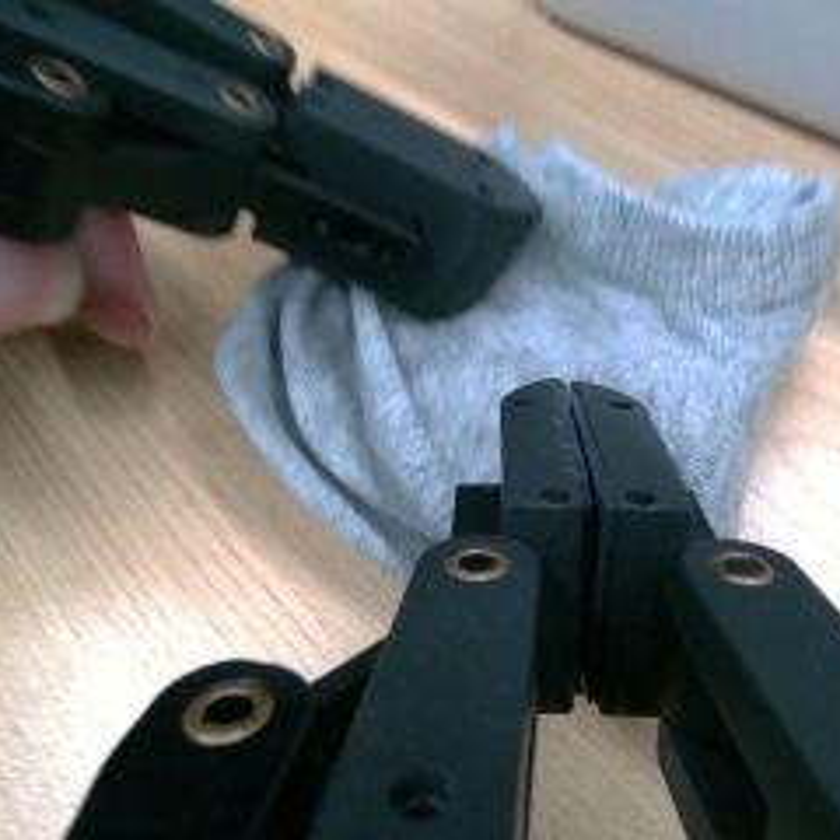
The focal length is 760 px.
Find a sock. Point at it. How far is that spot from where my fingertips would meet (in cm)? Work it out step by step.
Where the fingertips would meet: pixel (563, 464), depth ≈ 11.2 cm
Sock: pixel (638, 278), depth ≈ 10.5 cm
Ahead = object depth - fingertip depth = 10.5 - 11.2 = -0.7 cm
Right of the fingertips ≈ 1.0 cm
Down from the fingertips ≈ -2.6 cm
Distance = √(ahead² + right² + down²) = √((-0.7)² + 1.0² + (-2.6)²) = 2.9 cm
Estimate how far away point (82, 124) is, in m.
0.081
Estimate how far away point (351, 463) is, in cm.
10.6
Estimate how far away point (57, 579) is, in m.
0.126
